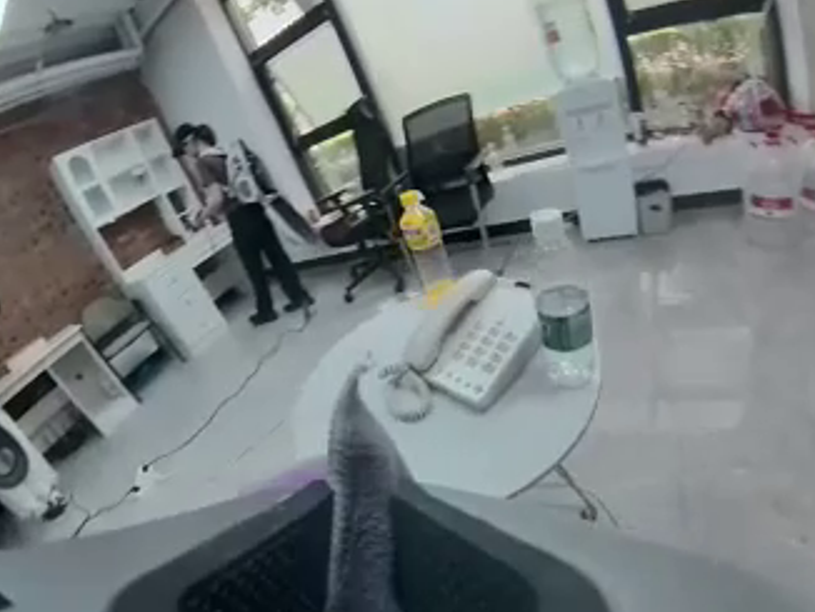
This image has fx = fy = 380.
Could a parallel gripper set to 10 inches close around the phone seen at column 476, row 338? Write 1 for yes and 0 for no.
1

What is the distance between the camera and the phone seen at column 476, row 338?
21.6 inches

